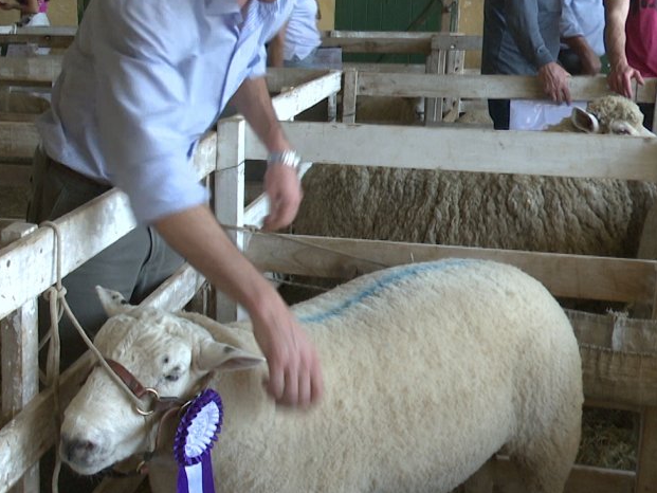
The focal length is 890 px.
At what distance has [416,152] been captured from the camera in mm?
2647

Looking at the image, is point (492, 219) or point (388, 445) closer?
point (388, 445)

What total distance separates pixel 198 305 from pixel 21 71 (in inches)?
121

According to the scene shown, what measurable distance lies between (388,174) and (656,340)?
171cm

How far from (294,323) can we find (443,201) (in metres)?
2.49

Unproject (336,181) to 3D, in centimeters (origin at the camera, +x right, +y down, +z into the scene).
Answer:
(4, -30, 410)

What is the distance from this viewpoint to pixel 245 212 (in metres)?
2.83

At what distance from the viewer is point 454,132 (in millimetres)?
2593

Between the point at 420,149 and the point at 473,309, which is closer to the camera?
the point at 473,309

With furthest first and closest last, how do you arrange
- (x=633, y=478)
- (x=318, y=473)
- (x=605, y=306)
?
(x=605, y=306), (x=633, y=478), (x=318, y=473)

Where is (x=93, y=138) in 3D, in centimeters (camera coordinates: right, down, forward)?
(-51, -24, 189)

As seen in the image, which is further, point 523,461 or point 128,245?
point 523,461

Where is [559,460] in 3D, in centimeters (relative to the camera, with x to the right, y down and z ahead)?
(61, 57, 245)

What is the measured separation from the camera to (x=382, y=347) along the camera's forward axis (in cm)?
208

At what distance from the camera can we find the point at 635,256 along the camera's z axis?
3.75 metres

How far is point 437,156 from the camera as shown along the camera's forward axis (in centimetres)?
263

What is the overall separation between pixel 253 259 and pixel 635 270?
1.12 meters

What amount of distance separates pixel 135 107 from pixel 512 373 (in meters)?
1.23

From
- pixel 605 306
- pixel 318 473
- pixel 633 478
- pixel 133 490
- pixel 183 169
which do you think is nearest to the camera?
pixel 183 169

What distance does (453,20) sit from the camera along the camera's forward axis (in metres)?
12.2

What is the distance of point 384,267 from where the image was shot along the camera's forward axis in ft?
9.04

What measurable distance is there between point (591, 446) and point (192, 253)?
2.37 meters

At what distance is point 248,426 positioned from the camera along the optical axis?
185 centimetres
